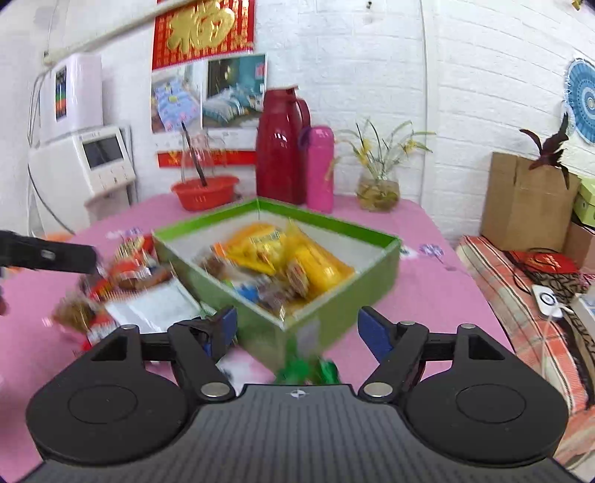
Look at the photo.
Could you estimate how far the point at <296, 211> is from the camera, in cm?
43.3 cm
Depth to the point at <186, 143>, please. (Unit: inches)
25.4 in
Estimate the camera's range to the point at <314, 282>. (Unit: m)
0.259 m
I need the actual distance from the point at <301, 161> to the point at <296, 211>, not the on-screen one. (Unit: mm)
269 mm
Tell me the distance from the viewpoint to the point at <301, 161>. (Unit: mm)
656 mm
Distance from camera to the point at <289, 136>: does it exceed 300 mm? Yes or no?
yes
